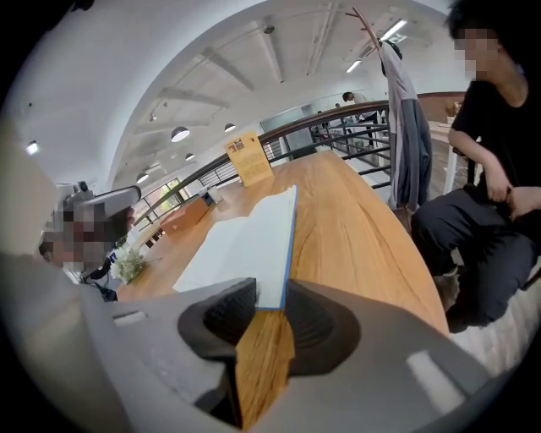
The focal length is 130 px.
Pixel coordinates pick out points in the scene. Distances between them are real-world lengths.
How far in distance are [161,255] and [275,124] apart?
667.9 centimetres

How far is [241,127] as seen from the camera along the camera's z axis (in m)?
5.22

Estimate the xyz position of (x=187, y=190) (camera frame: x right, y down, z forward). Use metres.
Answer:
(-4.535, -1.332, 5.999)

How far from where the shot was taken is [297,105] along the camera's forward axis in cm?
460.7

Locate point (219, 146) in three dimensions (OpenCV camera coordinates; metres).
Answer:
(-2.704, -3.528, 5.778)

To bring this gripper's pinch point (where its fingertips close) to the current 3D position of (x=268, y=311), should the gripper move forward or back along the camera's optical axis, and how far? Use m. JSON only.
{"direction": "forward", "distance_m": 0.030}

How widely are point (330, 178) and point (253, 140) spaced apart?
1.304 feet

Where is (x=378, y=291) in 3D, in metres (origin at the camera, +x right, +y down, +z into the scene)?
(0.115, 0.082, 0.102)

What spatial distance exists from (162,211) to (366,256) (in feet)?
22.83

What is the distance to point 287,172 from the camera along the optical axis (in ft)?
1.93

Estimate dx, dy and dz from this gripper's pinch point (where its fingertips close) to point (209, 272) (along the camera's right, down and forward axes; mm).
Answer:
(-116, 59, 116)

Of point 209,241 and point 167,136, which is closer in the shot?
point 209,241

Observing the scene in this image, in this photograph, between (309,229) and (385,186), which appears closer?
(309,229)

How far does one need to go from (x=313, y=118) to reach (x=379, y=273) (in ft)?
3.62

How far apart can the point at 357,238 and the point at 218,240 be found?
298mm

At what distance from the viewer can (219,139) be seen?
17.796 feet

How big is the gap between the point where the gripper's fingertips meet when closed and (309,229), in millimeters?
144

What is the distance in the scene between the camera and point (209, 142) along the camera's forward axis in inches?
214.33

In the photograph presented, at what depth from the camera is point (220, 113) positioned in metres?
4.58

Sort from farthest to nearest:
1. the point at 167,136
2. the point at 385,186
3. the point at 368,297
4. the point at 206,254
the point at 167,136 → the point at 385,186 → the point at 206,254 → the point at 368,297

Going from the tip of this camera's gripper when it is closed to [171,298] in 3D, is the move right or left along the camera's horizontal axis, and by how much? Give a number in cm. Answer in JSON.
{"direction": "left", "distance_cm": 4.9}

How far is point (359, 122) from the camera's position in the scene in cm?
218.8

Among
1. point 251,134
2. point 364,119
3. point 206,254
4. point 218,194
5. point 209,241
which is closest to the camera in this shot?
point 206,254

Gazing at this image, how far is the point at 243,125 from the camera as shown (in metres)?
5.18

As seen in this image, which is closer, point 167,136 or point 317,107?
point 167,136

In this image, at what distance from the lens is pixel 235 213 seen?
424mm

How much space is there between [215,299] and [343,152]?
11.251 feet
